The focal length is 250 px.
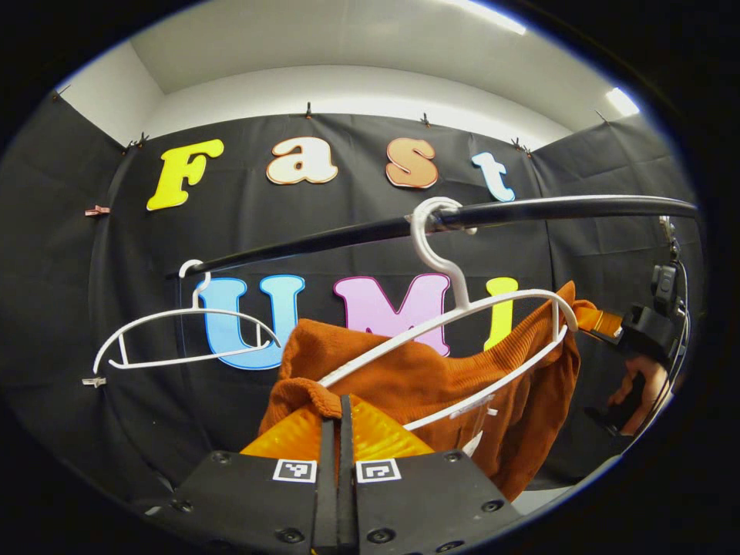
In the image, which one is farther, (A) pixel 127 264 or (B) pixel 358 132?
(B) pixel 358 132

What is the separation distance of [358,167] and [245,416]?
978 mm

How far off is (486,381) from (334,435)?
0.140 m

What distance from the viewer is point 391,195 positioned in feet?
2.565

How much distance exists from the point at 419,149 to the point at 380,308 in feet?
2.350

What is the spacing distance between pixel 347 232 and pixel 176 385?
31.46 inches

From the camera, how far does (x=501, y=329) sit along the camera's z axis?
30.25 inches

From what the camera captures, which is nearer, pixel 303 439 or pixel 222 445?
pixel 303 439

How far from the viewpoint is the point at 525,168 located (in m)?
0.968

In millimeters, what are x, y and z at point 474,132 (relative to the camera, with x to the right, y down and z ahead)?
(565, -831, 969)

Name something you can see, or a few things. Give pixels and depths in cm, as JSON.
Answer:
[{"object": "black rail", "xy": [499, 211], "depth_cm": 15.5}]

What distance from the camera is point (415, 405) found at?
6.56 inches

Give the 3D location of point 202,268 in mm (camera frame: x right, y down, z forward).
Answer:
(-259, -17, 319)

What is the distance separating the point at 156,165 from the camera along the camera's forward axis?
57.6cm

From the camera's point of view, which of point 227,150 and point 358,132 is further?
point 358,132

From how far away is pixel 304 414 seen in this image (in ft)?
0.344

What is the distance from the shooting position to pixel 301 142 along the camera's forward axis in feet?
2.436

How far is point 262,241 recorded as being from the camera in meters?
0.675
